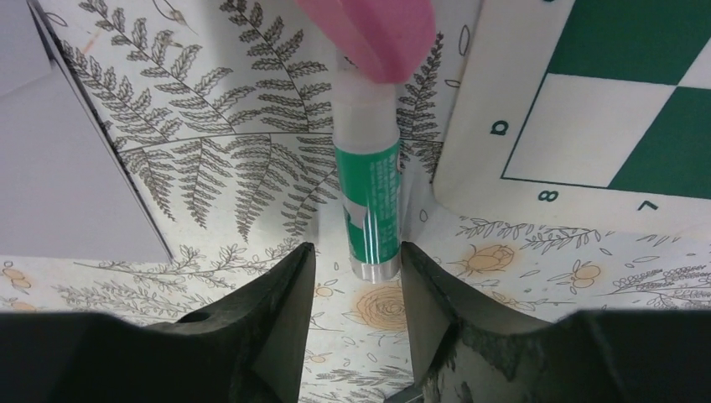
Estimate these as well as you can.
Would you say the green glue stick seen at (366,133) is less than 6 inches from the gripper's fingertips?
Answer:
yes
